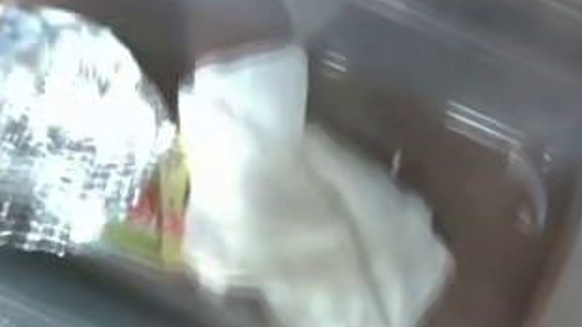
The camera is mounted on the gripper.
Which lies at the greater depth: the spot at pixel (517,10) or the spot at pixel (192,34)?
The spot at pixel (192,34)
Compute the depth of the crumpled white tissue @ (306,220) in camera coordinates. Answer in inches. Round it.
Approx. 8 in
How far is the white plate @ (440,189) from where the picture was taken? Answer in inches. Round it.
I don't see the white plate anywhere in the frame.
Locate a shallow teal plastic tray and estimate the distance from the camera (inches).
I can't answer that: there isn't a shallow teal plastic tray in the photo.
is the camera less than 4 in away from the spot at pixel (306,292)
No
